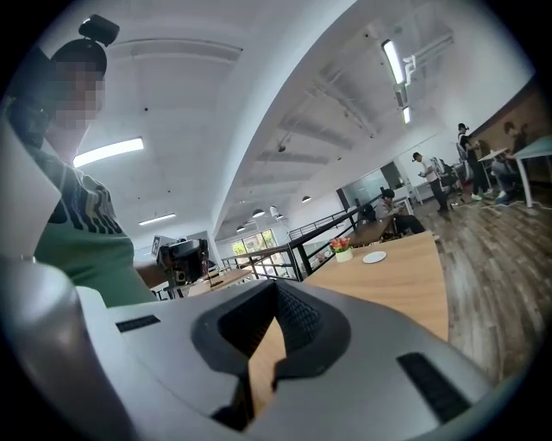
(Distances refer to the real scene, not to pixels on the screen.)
The estimated distance from the spot at (196,143) to the spot at (296,138) is 3.05 metres.
Of the spot at (373,234) and the spot at (196,143), the one sitting further away is the spot at (196,143).
The straight-line distance between the spot at (373,234) and the spot at (199,127) is 3.50 metres.
Along the camera's viewing axis, the spot at (172,164) is 2.74 metres out.
The camera is separated from the spot at (296,138) by 3.94 metres.
The distance between the lens and the spot at (172,171) is 2.99 metres.
